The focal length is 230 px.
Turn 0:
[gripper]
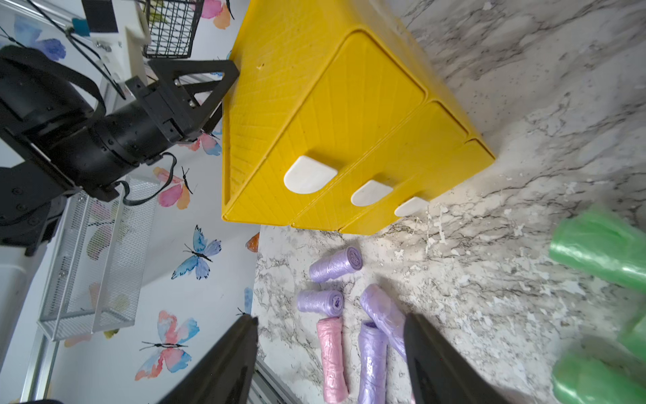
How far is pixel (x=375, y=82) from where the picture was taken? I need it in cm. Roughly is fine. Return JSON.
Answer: {"answer_cm": 13}
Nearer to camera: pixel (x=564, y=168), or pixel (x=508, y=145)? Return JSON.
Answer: {"answer": "pixel (x=564, y=168)"}
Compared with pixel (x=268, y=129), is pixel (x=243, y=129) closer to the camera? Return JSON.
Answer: {"answer": false}
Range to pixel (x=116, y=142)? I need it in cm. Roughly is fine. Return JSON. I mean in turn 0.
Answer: {"answer_cm": 23}
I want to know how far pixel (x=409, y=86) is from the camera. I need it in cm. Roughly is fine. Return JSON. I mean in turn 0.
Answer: {"answer_cm": 13}
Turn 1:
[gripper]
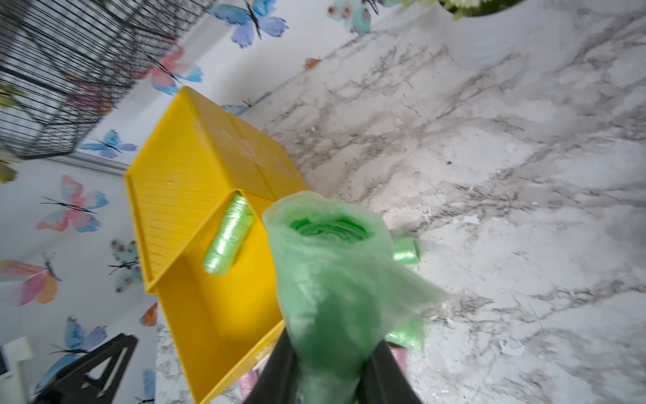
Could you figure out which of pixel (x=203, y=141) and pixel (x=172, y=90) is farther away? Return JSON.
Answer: {"answer": "pixel (x=172, y=90)"}
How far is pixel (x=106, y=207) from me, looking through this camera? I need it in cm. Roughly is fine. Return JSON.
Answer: {"answer_cm": 67}
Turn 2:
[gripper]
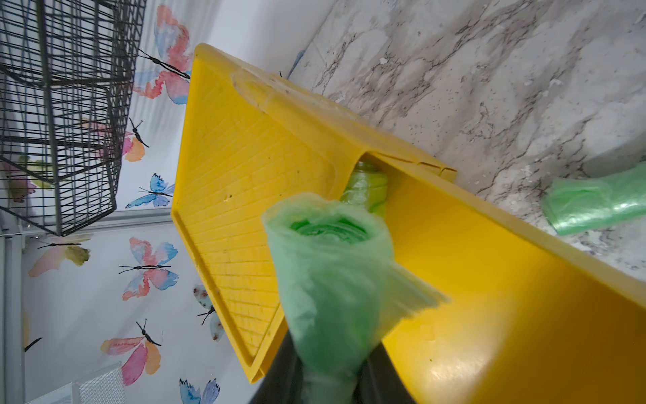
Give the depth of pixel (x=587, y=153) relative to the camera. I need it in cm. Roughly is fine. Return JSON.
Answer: {"answer_cm": 21}
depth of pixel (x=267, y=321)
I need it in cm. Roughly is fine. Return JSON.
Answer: {"answer_cm": 16}
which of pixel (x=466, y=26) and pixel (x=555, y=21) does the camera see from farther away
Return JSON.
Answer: {"answer": "pixel (x=466, y=26)"}
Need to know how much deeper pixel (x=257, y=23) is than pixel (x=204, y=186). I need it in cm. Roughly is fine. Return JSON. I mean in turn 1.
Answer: {"answer_cm": 16}
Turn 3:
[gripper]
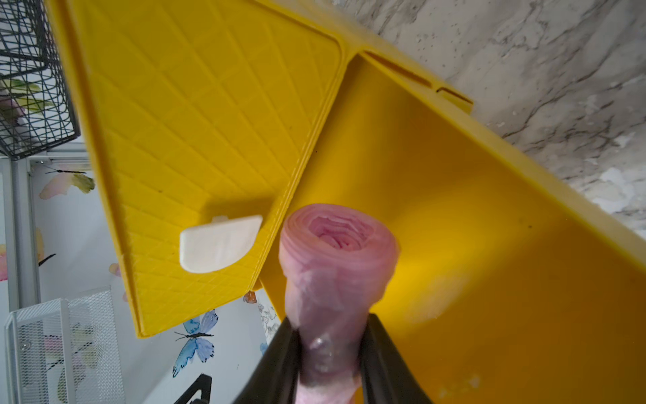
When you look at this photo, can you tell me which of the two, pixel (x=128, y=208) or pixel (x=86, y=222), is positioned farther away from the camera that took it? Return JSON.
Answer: {"answer": "pixel (x=86, y=222)"}
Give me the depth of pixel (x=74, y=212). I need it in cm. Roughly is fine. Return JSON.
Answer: {"answer_cm": 50}
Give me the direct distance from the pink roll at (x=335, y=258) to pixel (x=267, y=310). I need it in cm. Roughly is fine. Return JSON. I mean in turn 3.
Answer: {"answer_cm": 54}
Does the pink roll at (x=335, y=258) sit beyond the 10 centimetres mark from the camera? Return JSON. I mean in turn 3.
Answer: {"answer": false}
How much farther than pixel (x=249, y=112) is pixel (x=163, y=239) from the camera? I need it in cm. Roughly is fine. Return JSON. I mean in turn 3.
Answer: {"answer_cm": 2}
